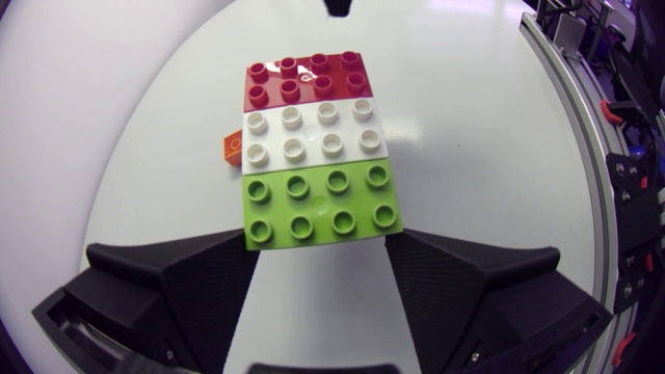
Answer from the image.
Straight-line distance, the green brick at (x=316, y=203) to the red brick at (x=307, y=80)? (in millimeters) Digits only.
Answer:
64
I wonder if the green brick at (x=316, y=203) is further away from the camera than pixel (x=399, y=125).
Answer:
no
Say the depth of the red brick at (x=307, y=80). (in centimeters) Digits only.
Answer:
11.8
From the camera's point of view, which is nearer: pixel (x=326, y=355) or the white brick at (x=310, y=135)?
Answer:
white brick at (x=310, y=135)
